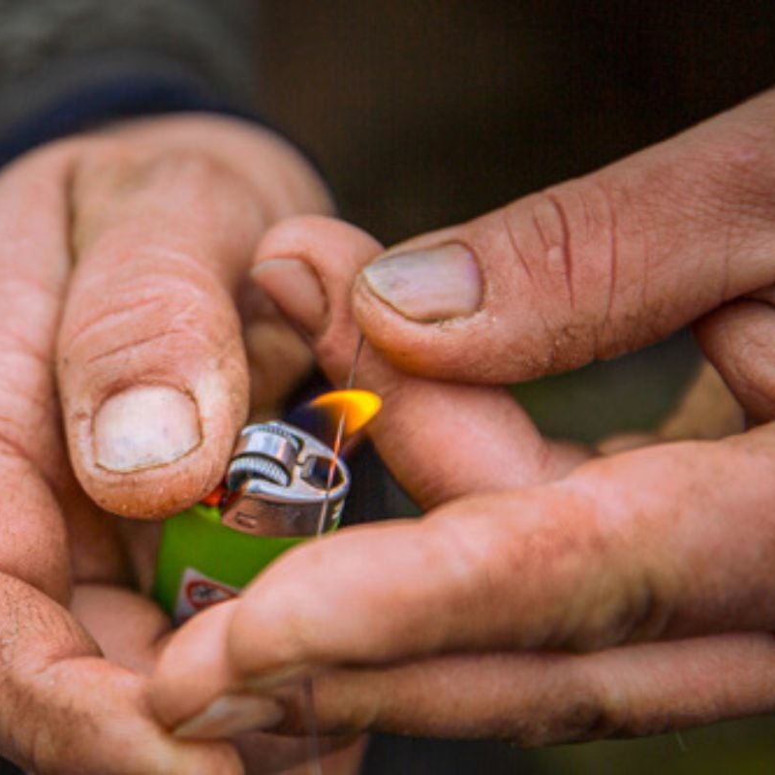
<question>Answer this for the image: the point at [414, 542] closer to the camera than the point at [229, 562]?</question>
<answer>Yes.</answer>
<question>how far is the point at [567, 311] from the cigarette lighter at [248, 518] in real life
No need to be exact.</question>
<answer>5 cm.</answer>
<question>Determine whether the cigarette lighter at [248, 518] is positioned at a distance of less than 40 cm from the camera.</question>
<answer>Yes.</answer>
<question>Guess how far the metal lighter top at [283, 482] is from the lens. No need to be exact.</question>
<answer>19 cm.</answer>
